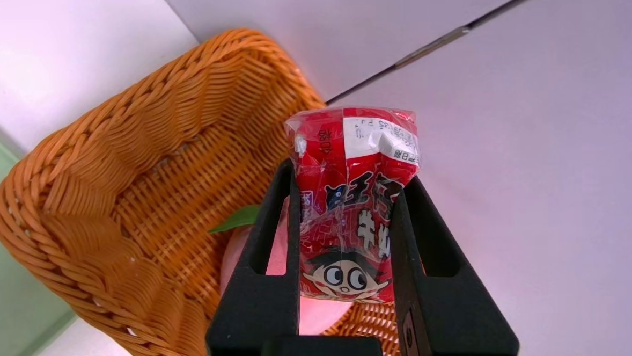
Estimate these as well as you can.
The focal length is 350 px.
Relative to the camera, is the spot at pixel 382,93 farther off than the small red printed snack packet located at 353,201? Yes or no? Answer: yes
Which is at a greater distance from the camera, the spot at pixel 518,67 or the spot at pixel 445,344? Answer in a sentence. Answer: As for the spot at pixel 518,67 and the spot at pixel 445,344, the farther away is the spot at pixel 518,67.
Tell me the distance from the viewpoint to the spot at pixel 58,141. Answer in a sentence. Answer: From the viewpoint of this photo, the spot at pixel 58,141 is 0.166 metres away.
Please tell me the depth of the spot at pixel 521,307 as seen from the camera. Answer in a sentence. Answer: The spot at pixel 521,307 is at a depth of 0.301 metres.
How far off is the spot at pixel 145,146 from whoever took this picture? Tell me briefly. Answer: The spot at pixel 145,146 sits 0.230 metres from the camera.
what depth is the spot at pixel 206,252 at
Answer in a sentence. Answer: The distance from the camera to the spot at pixel 206,252 is 0.276 metres.
